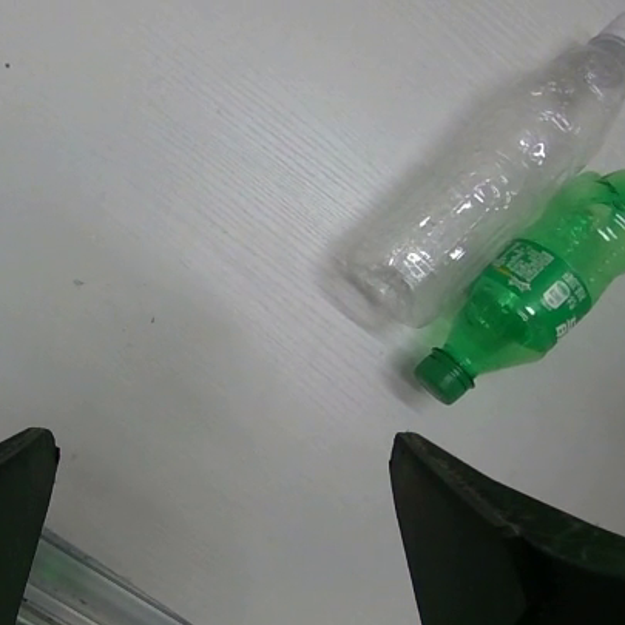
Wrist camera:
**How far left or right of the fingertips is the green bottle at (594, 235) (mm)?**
right 198 mm

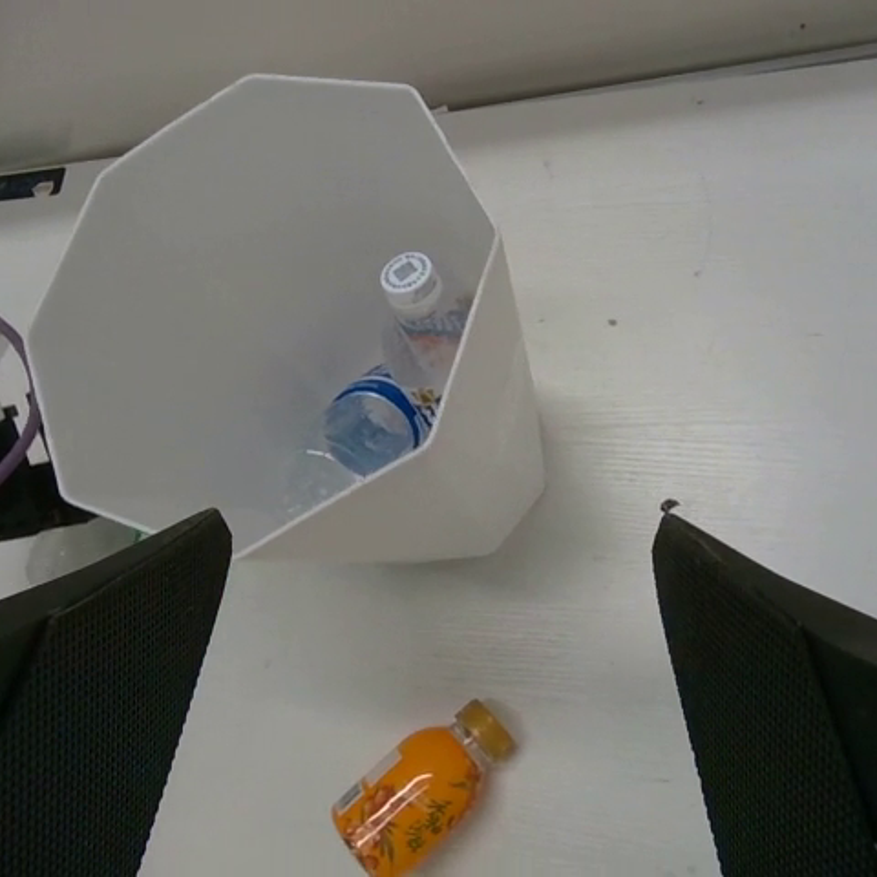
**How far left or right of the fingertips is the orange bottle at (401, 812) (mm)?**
left 35 mm

